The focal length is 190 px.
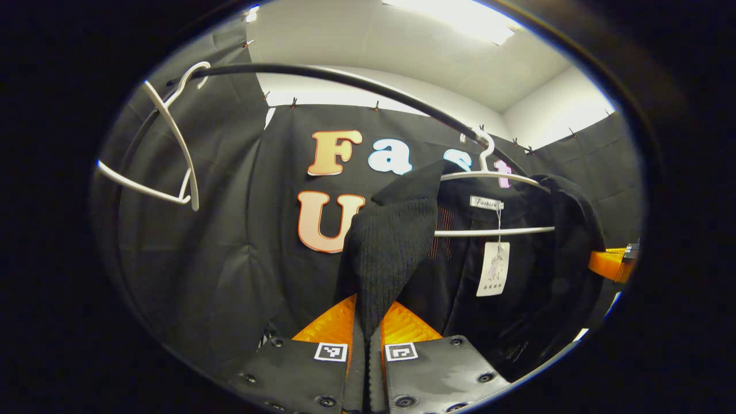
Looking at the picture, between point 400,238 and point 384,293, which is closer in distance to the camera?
point 384,293

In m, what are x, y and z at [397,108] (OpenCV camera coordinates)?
(0.205, -0.777, 1.070)

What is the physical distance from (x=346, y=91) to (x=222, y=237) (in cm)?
130.8

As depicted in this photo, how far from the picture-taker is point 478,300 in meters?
0.197

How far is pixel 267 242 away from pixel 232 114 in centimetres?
74.3

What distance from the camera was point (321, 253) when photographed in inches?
31.48

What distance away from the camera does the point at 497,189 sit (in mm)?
233

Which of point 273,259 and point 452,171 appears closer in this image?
point 452,171

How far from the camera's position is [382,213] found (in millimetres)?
150

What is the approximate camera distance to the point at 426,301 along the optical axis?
0.194 meters

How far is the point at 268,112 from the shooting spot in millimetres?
943

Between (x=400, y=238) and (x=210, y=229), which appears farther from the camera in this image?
(x=210, y=229)

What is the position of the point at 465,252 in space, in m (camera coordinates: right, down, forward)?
(0.137, 0.069, 0.226)

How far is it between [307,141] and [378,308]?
97.3 cm

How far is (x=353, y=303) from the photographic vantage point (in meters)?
0.105

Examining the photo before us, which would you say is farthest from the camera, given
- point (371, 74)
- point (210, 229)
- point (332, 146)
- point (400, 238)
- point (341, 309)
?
point (371, 74)

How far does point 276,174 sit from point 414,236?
90.1cm

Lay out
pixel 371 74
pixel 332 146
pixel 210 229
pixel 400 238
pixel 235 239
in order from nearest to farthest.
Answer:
1. pixel 400 238
2. pixel 210 229
3. pixel 235 239
4. pixel 332 146
5. pixel 371 74

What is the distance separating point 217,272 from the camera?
0.561 meters

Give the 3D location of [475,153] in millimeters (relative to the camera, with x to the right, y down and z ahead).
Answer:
(656, -385, 936)

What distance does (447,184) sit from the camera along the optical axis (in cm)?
24.9

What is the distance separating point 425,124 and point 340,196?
2.402 feet

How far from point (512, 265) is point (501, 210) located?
0.314ft
